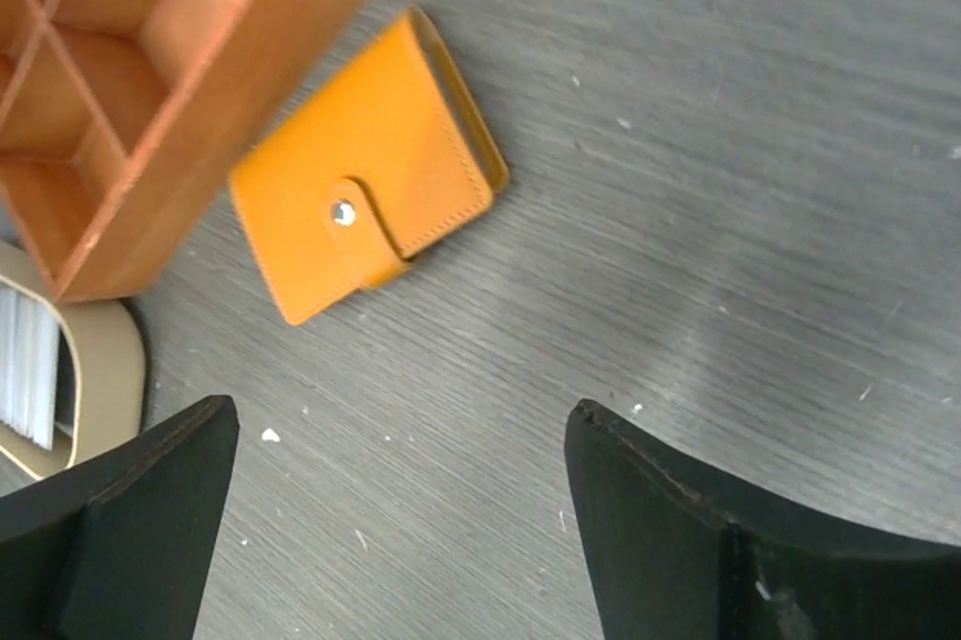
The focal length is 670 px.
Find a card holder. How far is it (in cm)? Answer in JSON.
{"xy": [377, 170], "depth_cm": 23.3}
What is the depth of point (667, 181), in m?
0.201
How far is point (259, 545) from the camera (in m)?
0.327
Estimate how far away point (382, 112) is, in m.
0.228
